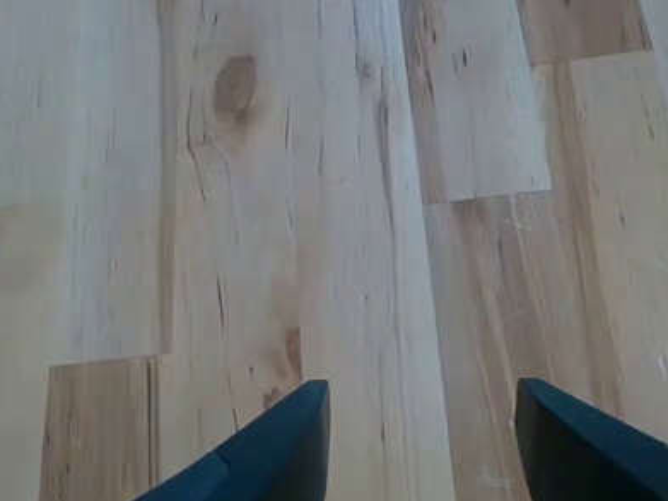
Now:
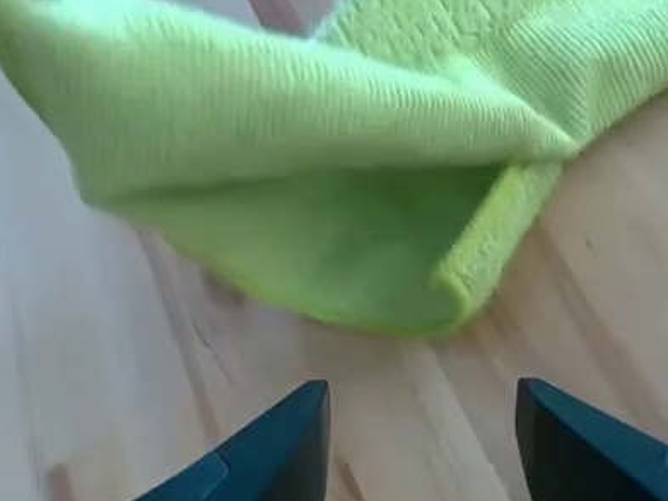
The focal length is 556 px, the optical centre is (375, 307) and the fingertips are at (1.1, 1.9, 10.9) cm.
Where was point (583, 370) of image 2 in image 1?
[568, 349]
